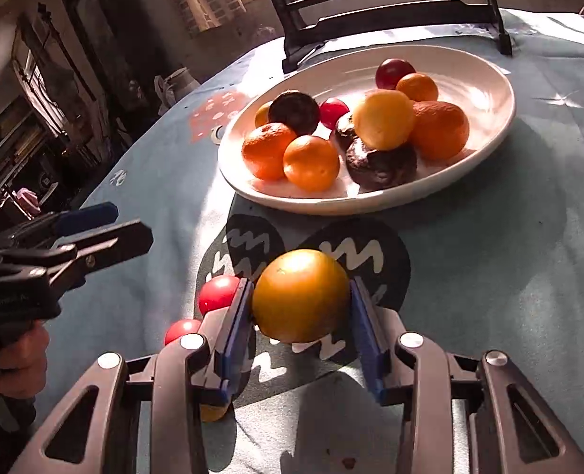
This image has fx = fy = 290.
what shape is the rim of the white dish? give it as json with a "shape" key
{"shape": "round"}
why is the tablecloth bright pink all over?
it isn't, it's mostly blue-grey
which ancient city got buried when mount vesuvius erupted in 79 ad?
pompeii was buried by the eruption, along with nearby herculaneum.
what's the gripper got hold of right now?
a round yellow-orange fruit
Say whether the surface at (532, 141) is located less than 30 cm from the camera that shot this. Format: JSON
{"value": true}
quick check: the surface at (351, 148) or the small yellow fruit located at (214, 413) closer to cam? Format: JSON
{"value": "small yellow fruit located at (214, 413)"}
